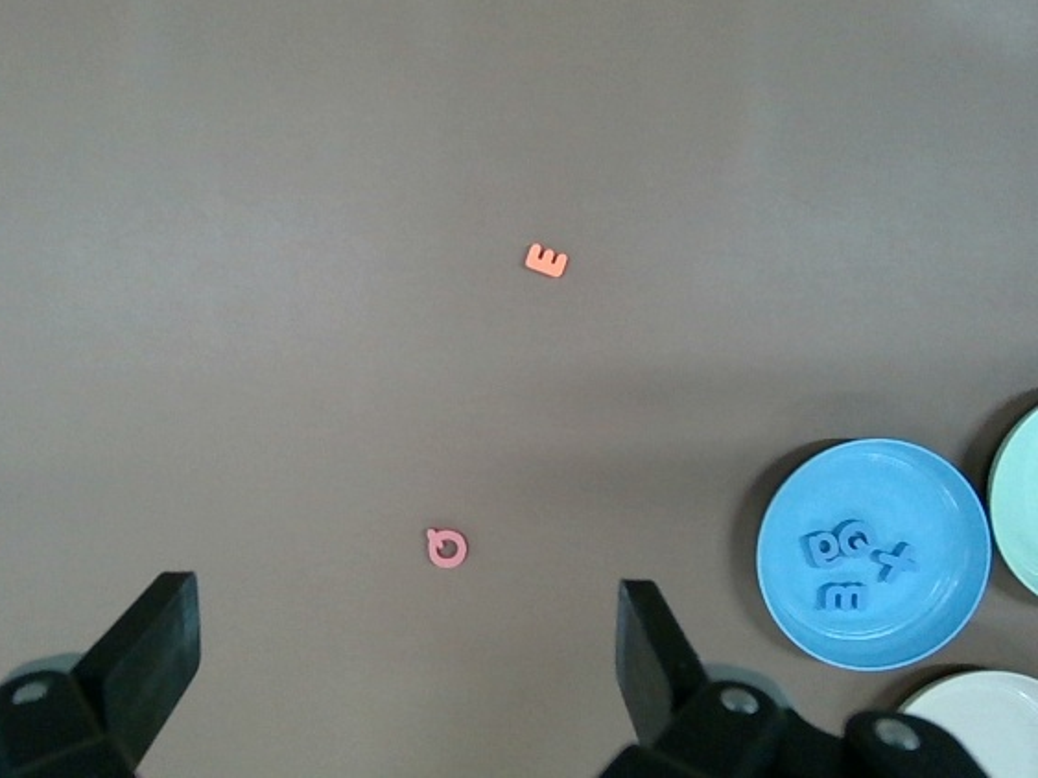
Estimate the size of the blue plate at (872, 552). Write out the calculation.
True size ≈ 19.8 cm
Opposite edges: (790, 637), (957, 470)
Size in the image = √((957 - 790)² + (637 - 470)²) = 236 px
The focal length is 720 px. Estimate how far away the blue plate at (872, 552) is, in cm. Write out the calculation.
Depth = focal length · true size / size in the image = 720 · 19.8 / 236 = 60.4 cm
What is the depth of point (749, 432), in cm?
61.6
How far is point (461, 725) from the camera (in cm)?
62.5
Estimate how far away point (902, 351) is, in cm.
61.5
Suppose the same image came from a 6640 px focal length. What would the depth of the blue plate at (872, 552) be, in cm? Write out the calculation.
Depth = focal length · true size / size in the image = 6640 · 19.8 / 236 = 557.1 cm
